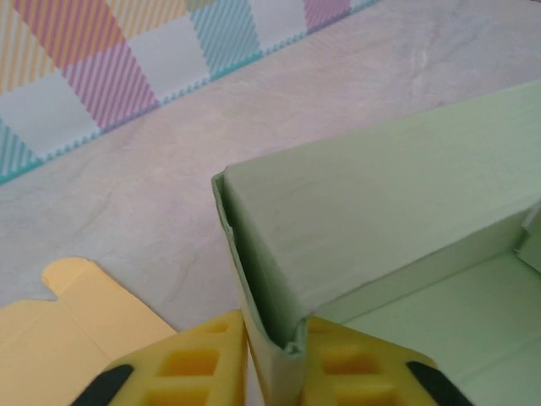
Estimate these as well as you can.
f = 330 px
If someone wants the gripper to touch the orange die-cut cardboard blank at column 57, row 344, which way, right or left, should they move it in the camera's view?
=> left
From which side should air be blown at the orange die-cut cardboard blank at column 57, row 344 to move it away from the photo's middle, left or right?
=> right
